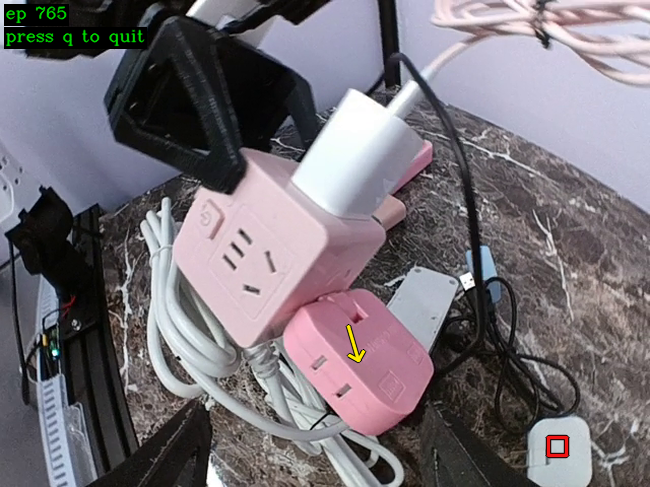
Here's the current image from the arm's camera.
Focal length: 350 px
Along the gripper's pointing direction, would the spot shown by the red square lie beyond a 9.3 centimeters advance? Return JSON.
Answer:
{"value": false}
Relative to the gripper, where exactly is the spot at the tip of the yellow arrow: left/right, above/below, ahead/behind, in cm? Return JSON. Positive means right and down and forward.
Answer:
{"right_cm": 1.4, "down_cm": -0.2, "forward_cm": 2.4}
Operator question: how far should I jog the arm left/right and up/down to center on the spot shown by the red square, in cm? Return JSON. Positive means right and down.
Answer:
{"right_cm": 19.2, "down_cm": 14.3}
